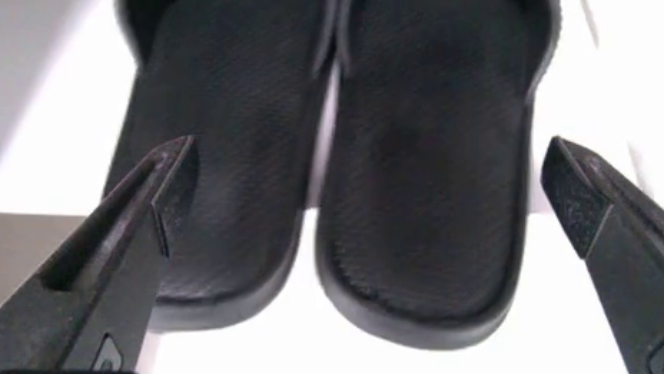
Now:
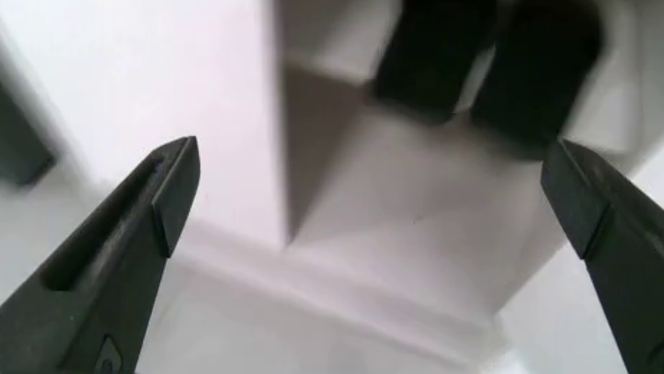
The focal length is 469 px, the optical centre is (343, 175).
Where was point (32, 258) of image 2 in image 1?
out of view
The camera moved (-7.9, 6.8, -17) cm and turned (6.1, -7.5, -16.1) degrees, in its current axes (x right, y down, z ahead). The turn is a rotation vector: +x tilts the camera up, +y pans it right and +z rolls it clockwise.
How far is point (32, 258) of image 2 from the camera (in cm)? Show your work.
Same point in image 1: out of view, so can't triangulate
Depth by eye ≈ 55.9 cm
